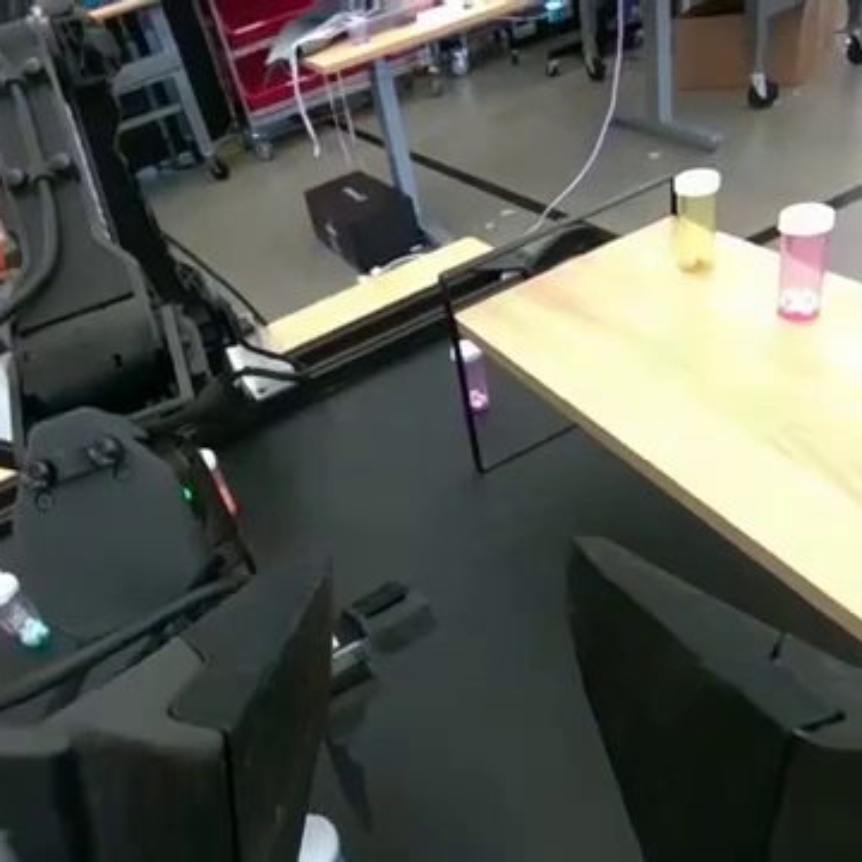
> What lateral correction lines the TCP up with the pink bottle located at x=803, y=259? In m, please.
0.226 meters right.
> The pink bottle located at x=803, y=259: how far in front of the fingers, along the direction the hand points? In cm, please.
Approx. 33.7 centimeters.
